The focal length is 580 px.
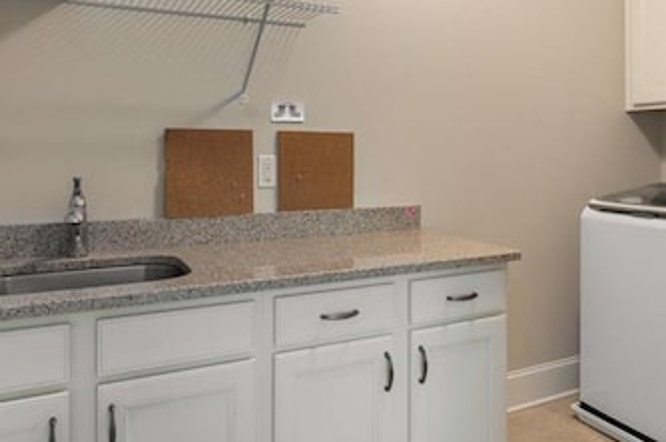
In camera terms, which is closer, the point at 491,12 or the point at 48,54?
the point at 48,54

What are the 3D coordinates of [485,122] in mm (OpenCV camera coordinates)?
(682, -443, 2488)

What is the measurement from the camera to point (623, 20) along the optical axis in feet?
8.97

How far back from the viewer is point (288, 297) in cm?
157

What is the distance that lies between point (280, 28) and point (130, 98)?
574 millimetres

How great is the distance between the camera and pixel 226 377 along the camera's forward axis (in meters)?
1.53

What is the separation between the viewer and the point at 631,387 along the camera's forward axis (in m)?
2.31

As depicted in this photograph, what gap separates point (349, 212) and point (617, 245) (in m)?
1.10

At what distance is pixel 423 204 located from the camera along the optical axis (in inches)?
94.3

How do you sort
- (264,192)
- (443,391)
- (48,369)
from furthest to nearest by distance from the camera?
(264,192), (443,391), (48,369)

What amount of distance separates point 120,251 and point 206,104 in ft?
1.82

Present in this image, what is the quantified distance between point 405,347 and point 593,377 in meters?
1.22

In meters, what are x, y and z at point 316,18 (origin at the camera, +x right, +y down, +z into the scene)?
(-0.06, -0.77, 2.12)

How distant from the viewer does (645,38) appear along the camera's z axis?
2623mm

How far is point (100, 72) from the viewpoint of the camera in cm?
188

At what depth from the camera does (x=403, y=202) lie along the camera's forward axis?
2.35 meters

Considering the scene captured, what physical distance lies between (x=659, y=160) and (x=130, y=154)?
2604 mm

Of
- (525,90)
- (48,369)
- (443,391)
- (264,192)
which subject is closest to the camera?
(48,369)

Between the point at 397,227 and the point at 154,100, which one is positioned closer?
the point at 154,100

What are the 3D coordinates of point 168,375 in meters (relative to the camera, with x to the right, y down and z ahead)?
(-0.38, 0.36, 1.47)

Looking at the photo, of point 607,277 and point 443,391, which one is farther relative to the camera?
point 607,277

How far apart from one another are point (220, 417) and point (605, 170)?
86.2 inches

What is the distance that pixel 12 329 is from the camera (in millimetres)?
1346
